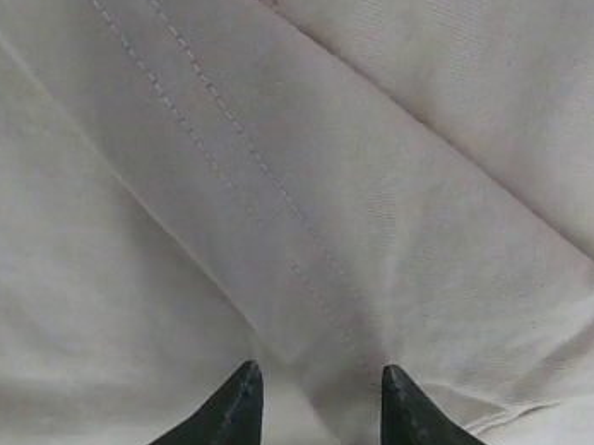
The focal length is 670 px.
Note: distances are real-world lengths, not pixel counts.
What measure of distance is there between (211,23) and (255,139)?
21mm

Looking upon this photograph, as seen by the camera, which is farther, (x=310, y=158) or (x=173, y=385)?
(x=173, y=385)

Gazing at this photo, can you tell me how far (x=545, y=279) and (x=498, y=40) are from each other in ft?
0.167

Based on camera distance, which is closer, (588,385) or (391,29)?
(391,29)

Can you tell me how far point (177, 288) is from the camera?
14.2 cm

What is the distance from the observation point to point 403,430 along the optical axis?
0.338ft

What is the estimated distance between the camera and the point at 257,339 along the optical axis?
151 millimetres

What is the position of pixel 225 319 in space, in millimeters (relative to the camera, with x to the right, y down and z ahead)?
(-16, 22, 147)

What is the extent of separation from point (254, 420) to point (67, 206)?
54mm

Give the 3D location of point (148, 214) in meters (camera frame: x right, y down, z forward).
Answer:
(-0.029, -0.001, 0.133)

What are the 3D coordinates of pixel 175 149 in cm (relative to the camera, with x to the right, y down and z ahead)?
(-2.1, -1.2, 12.0)

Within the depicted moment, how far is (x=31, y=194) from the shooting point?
0.128m

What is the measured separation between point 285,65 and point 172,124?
0.022m

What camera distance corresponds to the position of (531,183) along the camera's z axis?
14.2 centimetres

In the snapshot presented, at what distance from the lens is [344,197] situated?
13.1 cm

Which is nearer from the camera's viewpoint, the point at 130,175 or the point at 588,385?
the point at 130,175

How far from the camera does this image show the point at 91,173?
127 millimetres

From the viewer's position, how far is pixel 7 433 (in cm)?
15.4

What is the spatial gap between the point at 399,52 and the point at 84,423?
11.0 cm

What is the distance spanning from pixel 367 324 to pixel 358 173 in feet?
0.120

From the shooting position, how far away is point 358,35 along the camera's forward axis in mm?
122
